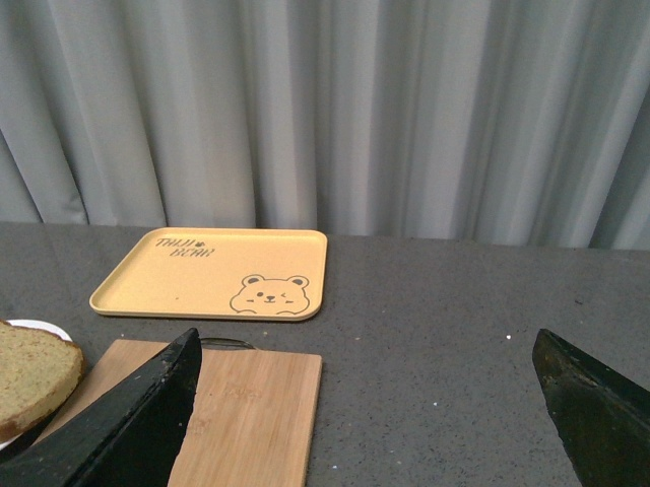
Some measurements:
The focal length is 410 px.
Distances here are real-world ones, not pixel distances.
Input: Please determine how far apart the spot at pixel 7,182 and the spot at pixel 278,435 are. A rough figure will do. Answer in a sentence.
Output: That's roughly 27 inches.
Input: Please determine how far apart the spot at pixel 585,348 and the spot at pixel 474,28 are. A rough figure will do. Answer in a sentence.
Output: That's roughly 17 inches.
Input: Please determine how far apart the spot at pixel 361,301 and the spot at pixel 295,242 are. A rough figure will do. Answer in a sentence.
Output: That's roughly 7 inches.
